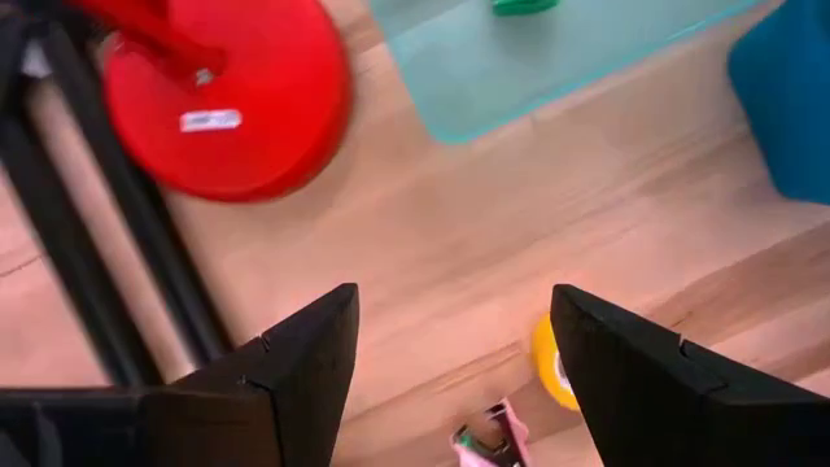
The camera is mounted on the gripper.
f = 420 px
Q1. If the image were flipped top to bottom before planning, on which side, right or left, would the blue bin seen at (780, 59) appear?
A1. Right.

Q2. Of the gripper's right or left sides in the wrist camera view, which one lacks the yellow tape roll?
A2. Left.

